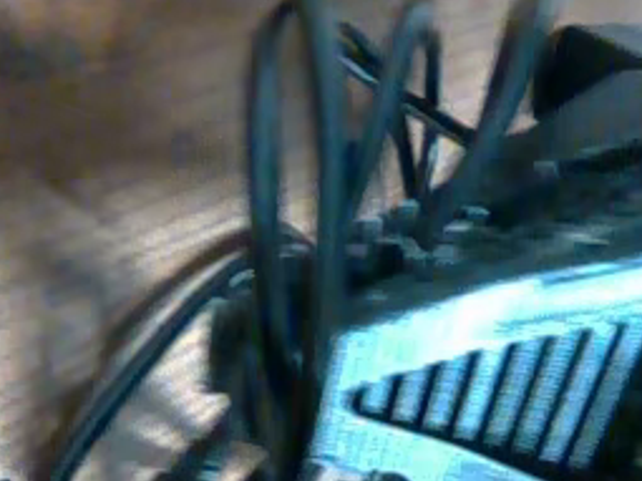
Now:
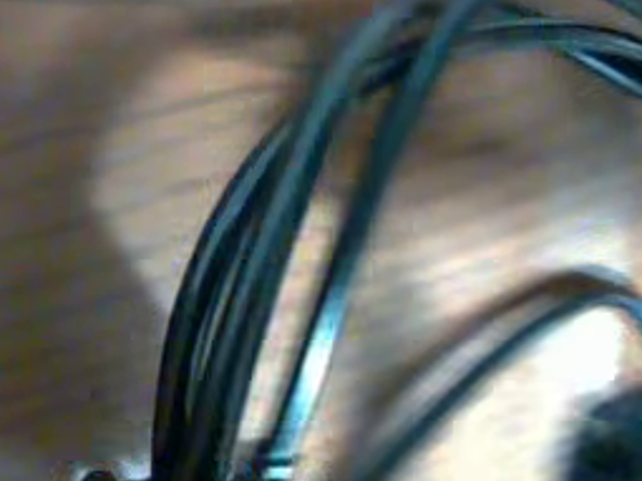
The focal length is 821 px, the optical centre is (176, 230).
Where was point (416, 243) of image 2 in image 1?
[125, 219]
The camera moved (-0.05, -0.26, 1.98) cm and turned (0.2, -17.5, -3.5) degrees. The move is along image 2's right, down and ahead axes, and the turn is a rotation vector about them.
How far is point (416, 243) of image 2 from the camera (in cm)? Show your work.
In image 1: (125, 219)
Lens distortion: small
Corrected for the turn = (125, 219) rotated by (-0.2, 17.5, 3.5) degrees = (380, 226)
Shift in x = 380 − 416 = -36 px
Pixels from centre = 380 − 176 = 204 px
Depth = (focal length × move right − pixels from centre × move ahead) ÷ shift = (821 × (-0.05) − 204 × 1.98) ÷ (-36) = (-41.05 − 403.92) ÷ (-36) = -444.97 ÷ (-36) = 12.4 cm
